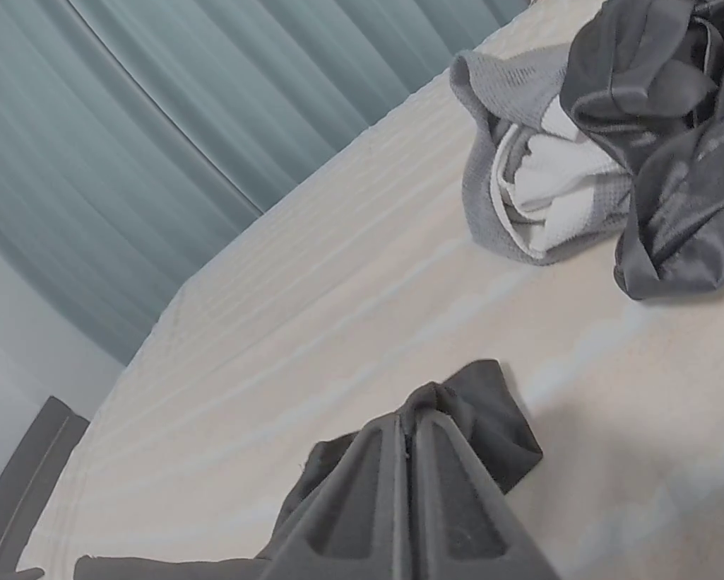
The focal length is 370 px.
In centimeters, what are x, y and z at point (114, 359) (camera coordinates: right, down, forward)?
(-167.4, 51.4, 226.0)

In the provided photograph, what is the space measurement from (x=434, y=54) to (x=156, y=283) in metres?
1.729

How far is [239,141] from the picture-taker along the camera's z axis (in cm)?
134.0

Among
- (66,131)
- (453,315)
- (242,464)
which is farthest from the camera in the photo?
(66,131)

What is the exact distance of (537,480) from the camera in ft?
0.443

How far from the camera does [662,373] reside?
0.395ft

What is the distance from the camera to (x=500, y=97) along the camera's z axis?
0.627ft

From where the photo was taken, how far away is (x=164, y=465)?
39.5cm

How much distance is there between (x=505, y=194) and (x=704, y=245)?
0.379 ft

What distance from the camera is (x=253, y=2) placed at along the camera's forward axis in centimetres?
101.6

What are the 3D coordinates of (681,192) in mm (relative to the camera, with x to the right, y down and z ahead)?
(132, -35, 114)

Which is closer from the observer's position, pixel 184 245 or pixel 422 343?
pixel 422 343

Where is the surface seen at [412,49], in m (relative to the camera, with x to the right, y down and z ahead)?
(0.167, -0.832, 1.094)

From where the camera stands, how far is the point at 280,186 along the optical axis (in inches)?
57.20

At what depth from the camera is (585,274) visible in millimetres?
179

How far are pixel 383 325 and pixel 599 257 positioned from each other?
0.535ft

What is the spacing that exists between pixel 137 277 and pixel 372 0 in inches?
68.46

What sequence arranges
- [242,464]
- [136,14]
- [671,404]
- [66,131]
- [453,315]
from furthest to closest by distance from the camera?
[66,131] > [136,14] > [242,464] > [453,315] > [671,404]

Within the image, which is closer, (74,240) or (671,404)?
(671,404)

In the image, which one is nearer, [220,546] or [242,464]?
[220,546]

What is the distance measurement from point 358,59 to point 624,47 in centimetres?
123.0

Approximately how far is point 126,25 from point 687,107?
5.580 feet

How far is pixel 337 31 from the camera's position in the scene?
1.071 metres
